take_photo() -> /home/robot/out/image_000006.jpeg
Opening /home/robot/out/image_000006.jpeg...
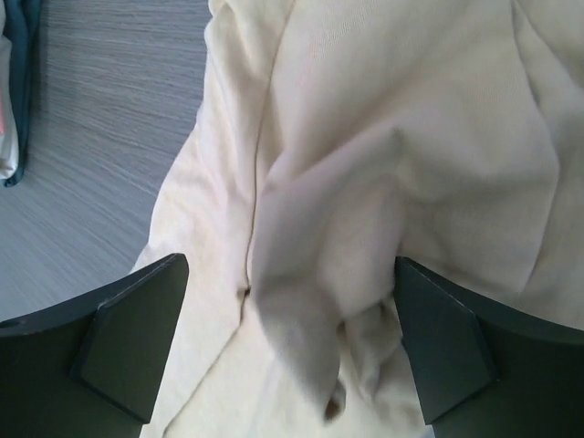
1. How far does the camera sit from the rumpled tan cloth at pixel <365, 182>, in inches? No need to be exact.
Approx. 5 in
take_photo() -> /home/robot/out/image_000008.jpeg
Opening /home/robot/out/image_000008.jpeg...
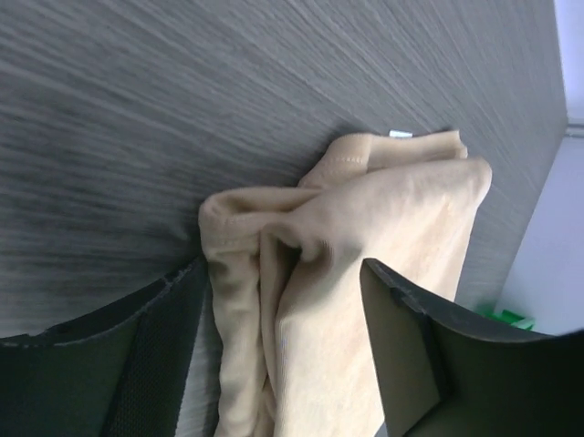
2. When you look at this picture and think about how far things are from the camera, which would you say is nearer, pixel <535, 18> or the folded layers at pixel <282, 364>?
The folded layers at pixel <282, 364>
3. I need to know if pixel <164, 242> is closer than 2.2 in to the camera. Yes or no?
No
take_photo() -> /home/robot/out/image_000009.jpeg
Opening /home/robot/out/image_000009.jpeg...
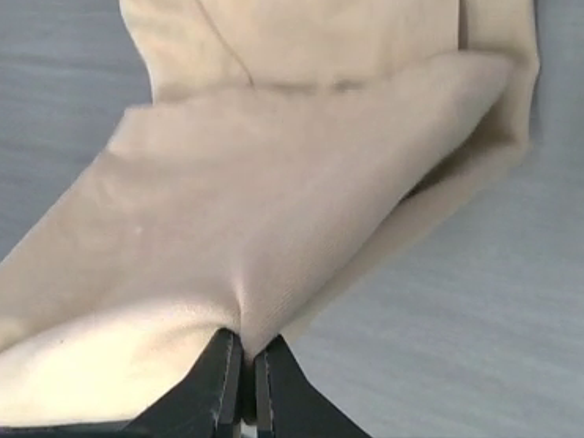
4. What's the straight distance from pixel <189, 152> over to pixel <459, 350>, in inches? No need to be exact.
Approx. 7 in
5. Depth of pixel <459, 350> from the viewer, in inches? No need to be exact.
Approx. 13 in
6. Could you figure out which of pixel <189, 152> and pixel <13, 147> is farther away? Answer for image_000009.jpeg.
Pixel <13, 147>
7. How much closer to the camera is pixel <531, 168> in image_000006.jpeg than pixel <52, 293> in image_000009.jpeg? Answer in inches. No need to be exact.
6 in
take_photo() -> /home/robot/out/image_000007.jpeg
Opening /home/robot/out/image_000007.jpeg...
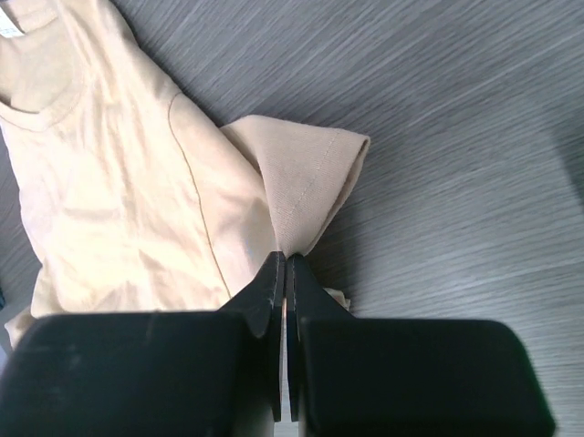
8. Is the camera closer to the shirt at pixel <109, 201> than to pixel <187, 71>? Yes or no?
No
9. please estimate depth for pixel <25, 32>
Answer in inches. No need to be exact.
Approx. 12 in
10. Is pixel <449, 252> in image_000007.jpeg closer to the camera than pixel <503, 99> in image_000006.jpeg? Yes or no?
No
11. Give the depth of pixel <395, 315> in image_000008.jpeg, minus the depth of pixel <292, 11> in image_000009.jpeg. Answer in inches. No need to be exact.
-8 in
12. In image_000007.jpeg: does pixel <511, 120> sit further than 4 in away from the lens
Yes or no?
Yes
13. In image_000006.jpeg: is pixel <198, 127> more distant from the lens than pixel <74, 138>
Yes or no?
No
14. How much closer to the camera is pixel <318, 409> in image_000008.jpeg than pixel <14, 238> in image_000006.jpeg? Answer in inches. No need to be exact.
10 in
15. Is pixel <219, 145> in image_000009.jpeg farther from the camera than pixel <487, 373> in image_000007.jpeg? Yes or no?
Yes
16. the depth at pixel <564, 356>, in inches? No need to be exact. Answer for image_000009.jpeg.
Approx. 12 in
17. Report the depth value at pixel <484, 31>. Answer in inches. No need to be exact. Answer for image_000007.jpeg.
Approx. 6 in
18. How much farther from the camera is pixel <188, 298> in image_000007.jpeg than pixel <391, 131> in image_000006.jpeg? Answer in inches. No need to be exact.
7 in
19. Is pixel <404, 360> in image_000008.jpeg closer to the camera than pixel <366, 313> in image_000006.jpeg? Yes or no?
Yes
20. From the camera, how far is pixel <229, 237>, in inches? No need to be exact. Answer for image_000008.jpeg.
Approx. 5 in
